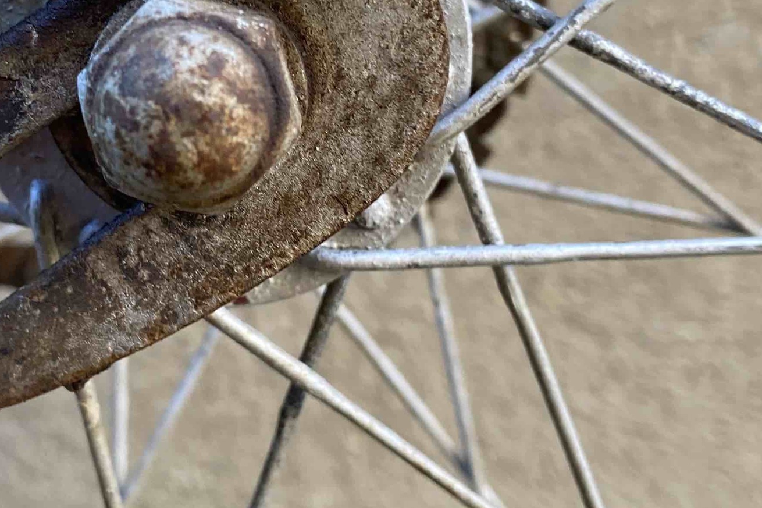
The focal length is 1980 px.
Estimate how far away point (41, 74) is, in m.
0.172
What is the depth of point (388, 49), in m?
0.170
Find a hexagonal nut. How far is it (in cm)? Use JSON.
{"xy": [191, 99], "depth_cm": 15.2}
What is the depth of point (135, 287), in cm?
17.1
